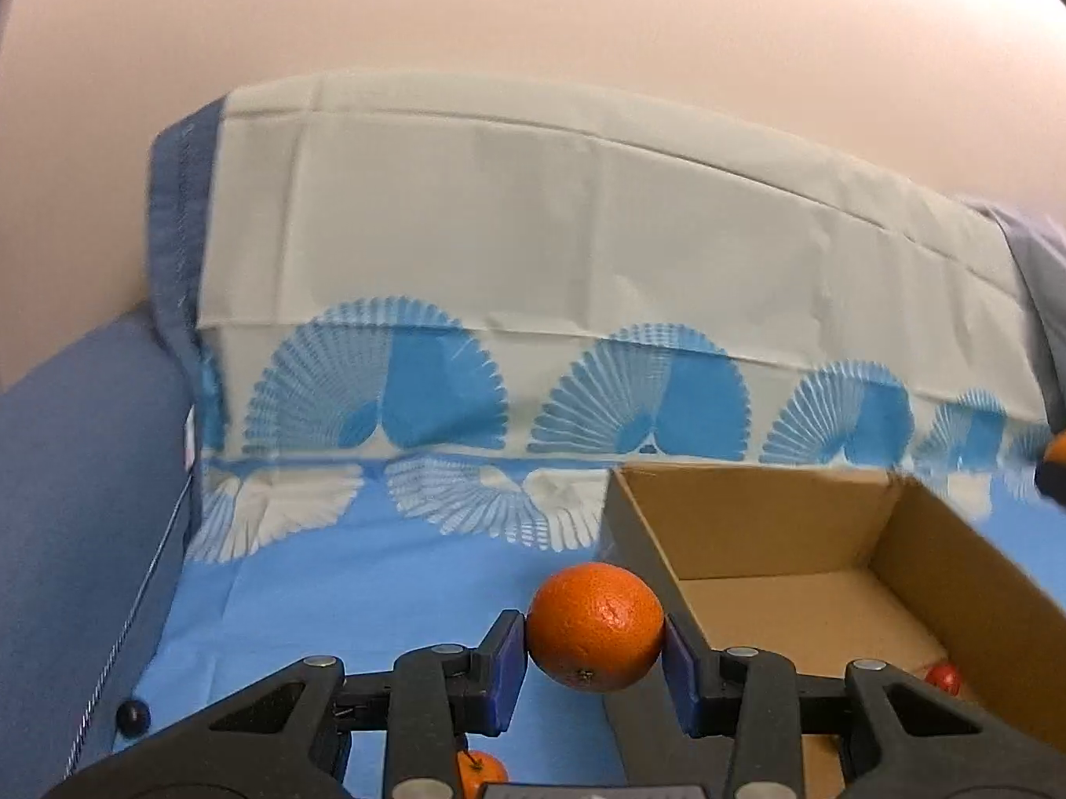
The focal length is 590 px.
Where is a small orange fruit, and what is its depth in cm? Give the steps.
Pixel: (594, 623)
Edge pixels: (584, 690), (605, 564)
Span in pixels = √((605 − 584)² + (690 − 564)²) = 128 px
Physical span ≈ 3.3 cm
Depth = focal length × physical span ÷ span in pixels = 590 × 3.3 ÷ 128 = 15.2 cm
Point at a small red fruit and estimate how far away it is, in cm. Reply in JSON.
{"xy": [947, 669], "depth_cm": 36.3}
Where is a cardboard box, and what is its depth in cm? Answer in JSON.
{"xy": [825, 570], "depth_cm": 49.9}
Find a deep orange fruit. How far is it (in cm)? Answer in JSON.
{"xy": [489, 768], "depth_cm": 28.8}
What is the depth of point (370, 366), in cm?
53.3
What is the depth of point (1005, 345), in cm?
81.8
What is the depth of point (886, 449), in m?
0.788
